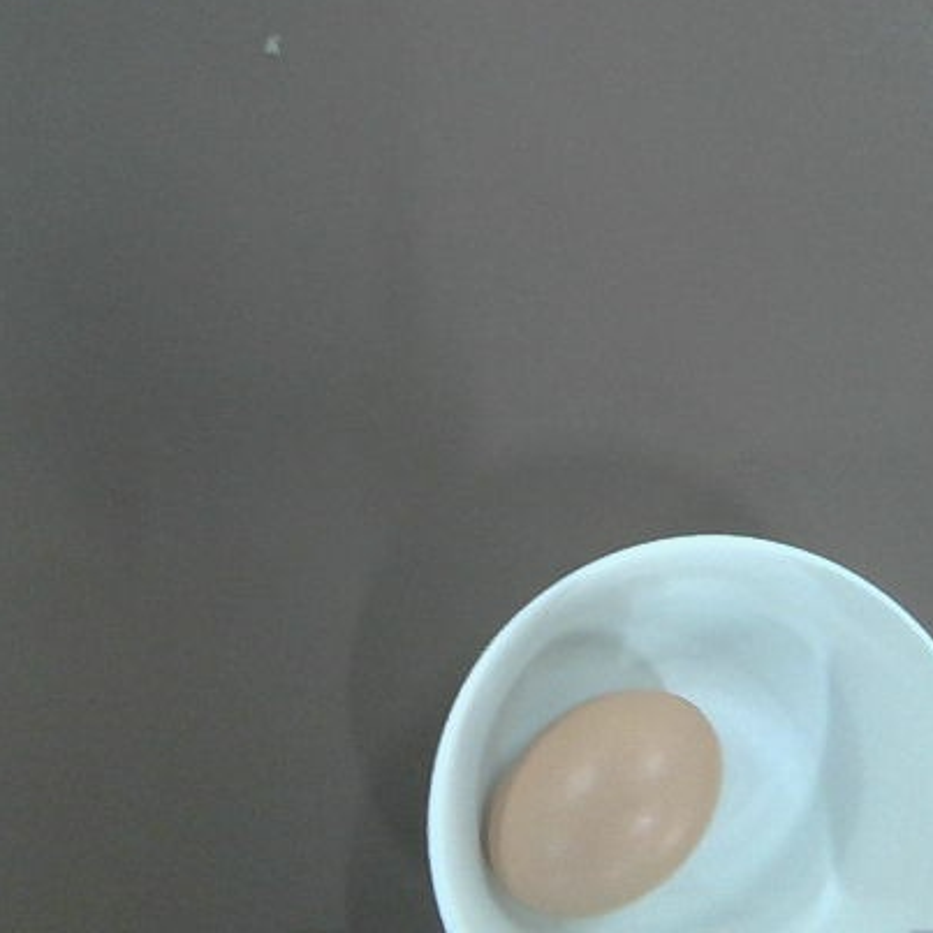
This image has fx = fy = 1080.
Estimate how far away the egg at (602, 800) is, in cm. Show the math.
True size ~ 3.9 cm
Opposite edges: (533, 741), (677, 864)
Size in the image = sqrt((677 - 533)**2 + (864 - 741)**2) = 189 px
Distance = focal length * true size / size in the image = 1080 * 3.9 / 189 = 22.3 cm
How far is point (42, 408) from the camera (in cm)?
23.7
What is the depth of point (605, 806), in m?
0.210
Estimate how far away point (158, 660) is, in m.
0.231
